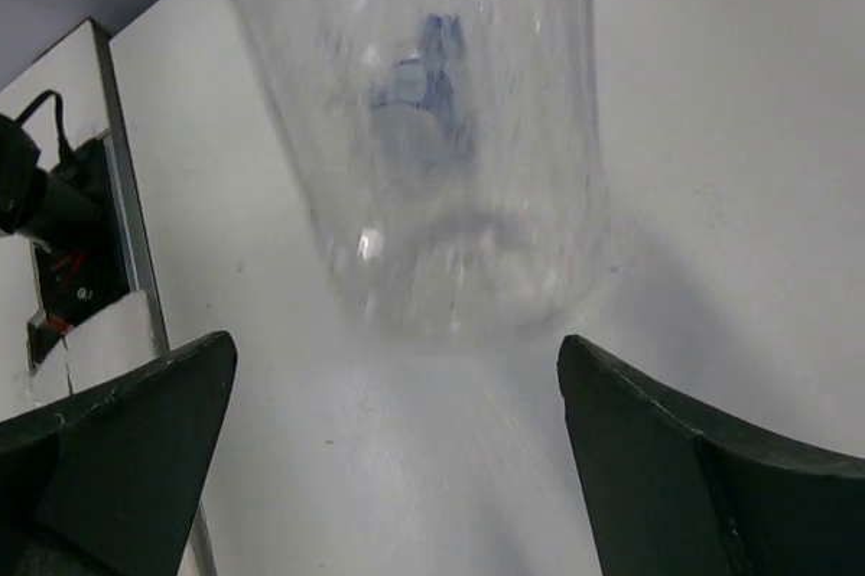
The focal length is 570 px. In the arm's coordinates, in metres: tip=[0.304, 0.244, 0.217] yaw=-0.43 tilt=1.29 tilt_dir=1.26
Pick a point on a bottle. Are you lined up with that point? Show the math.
Bottle: at (500, 171)
Where the gripper would land if it went straight down: (541, 434)
Gap right in the picture ≈ -0.012 m
Gap up in the picture ≈ 0.173 m
Picture right, in the arm's axes = (cos(yaw), sin(yaw)) = (cos(-0.43), sin(-0.43)) = (0.909, -0.417)
Picture up, in the arm's axes = (-sin(yaw), cos(yaw)) = (0.417, 0.909)
Move = gap right · picture right + gap up · picture up = -0.012 · (0.909, -0.417) + 0.173 · (0.417, 0.909) = (0.061, 0.162) m
Goal = tip + move = (0.304, 0.244) + (0.061, 0.162) = (0.365, 0.406) m
Distance to move = √(0.061² + 0.162²) = 0.173 m
Lined up (within 0.02 m)? 0.173 ≥ 0.02, so no
